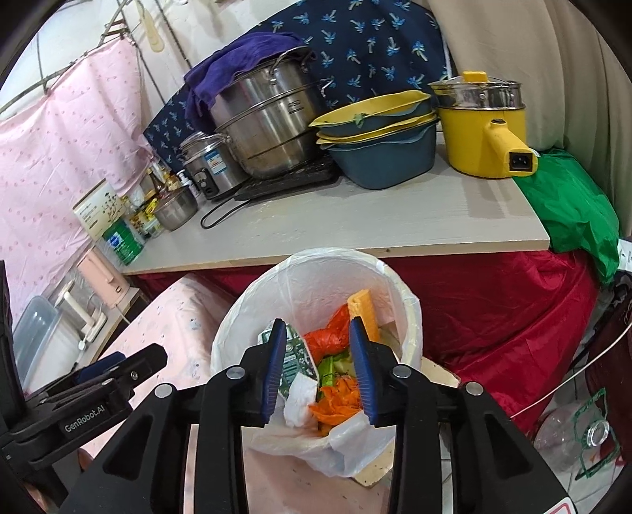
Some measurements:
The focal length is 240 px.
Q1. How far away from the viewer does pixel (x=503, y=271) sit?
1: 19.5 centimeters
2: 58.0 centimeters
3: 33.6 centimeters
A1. 3

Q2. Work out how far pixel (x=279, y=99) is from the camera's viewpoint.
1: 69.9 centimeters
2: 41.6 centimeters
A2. 2

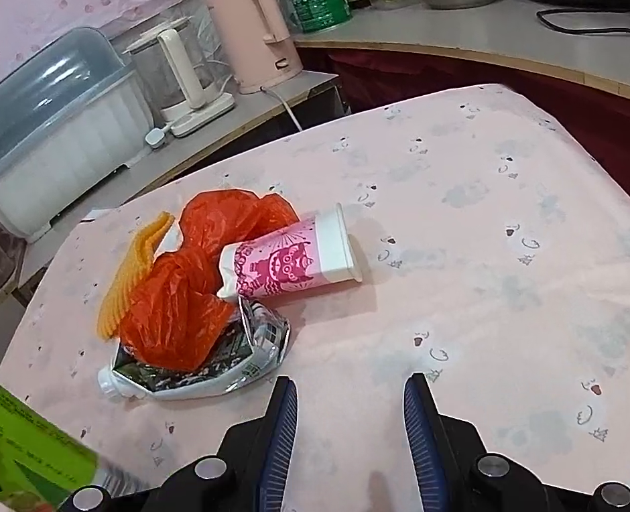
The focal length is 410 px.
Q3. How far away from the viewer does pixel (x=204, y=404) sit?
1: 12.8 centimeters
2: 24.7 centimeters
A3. 2

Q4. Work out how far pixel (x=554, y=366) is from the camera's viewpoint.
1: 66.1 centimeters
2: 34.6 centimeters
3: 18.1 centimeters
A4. 3

